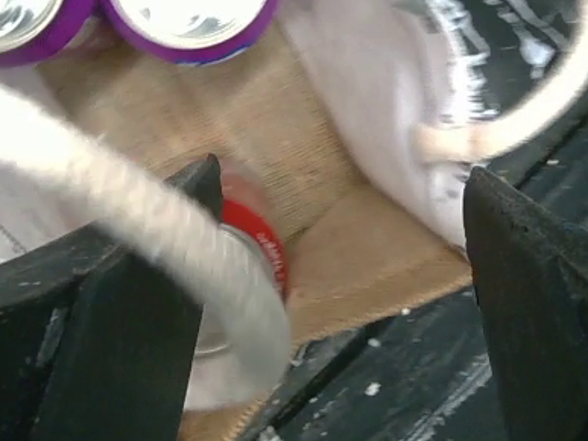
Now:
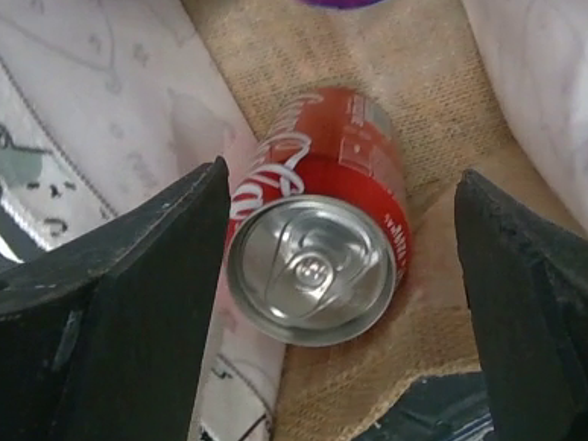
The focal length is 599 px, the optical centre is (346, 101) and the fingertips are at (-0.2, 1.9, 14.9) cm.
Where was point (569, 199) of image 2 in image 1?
[404, 197]
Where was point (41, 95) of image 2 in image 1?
out of view
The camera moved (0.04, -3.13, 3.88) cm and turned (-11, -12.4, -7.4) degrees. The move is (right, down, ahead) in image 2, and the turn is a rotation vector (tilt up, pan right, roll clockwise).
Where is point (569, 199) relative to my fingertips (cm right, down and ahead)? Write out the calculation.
Same point in image 1: (404, 197)
Lens distortion: small
Without the rotation = (404, 197) rotated by (11, 12.4, 7.4) degrees = (532, 98)
Shift in y = 98 − 199 = -101 px
Pixels from centre = 98 − 101 = -3 px
Depth = (focal length × move down − pixels from centre × move ahead) ÷ shift = (599 × (-3.13) − (-3) × 3.88) ÷ (-101) = (-1874.87 − (-11.64)) ÷ (-101) = -1863.23 ÷ (-101) = 18.4 cm
Right of the camera = (x − centre x) × depth ÷ focal length = (569 − 346) × 18.4 ÷ 599 = 6.9 cm
Down from the camera = (y − centre y) × depth ÷ focal length = (199 − 101) × 18.4 ÷ 599 = 3.0 cm
Offset = (right, down, depth) − fingertips = (6.9, 3.0, 18.4) − (-0.2, 1.9, 14.9) = (7.1, 1.1, 3.5) cm
Is that point where the fingertips would close? no
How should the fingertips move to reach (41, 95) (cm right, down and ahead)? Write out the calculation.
Same point in image 1: out of view, so can't triangulate
Depth by eye ≈ 17.5 cm
Right of the camera = (x − centre x) × depth ÷ focal length = (41 − 346) × 17.5 ÷ 599 = -8.9 cm
Down from the camera = (y − centre y) × depth ÷ focal length = (95 − 101) × 17.5 ÷ 599 = -0.2 cm
Offset = (right, down, depth) − fingertips = (-8.9, -0.2, 17.5) − (-0.2, 1.9, 14.9) = (-8.7, -2.1, 2.6) cm
Is that point where the fingertips would close? no
